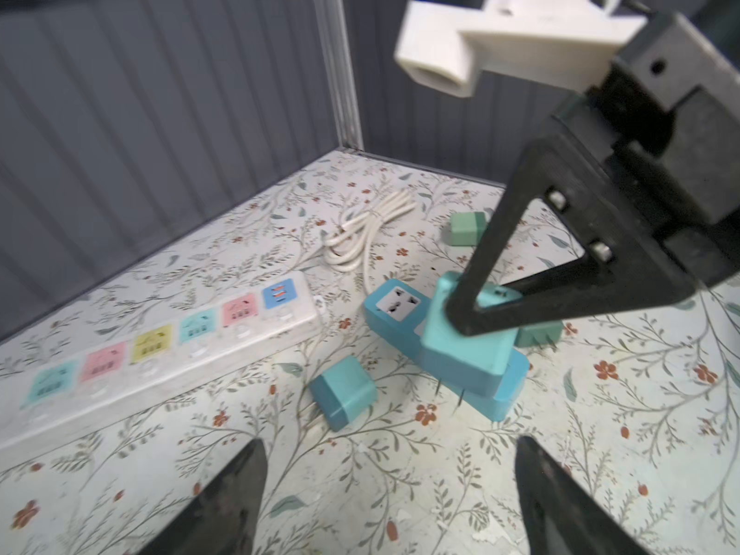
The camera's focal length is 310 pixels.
**Question:** To close the sideways distance to the white power strip, should the arm shift left or right as seen by the wrist camera?
**Answer:** left

**Question:** If the camera image is displayed rotated a half-turn, which side, left or right, would the teal cube-shaped plastic plug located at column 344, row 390 be on relative to the white power strip?
**Answer:** left

